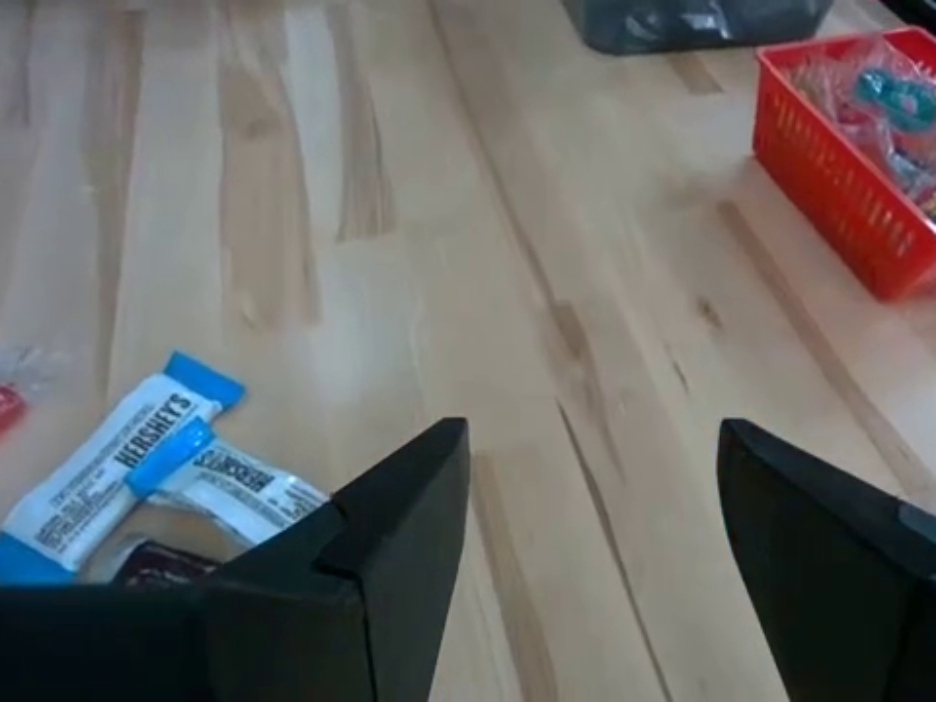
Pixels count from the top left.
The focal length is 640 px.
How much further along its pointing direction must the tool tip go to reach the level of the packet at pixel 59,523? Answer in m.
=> 0.081 m.
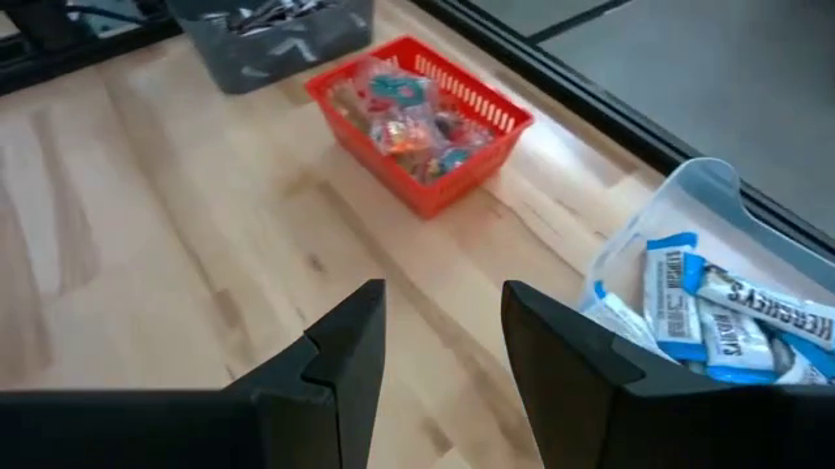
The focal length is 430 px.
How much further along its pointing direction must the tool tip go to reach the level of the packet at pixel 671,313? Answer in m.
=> 0.130 m.
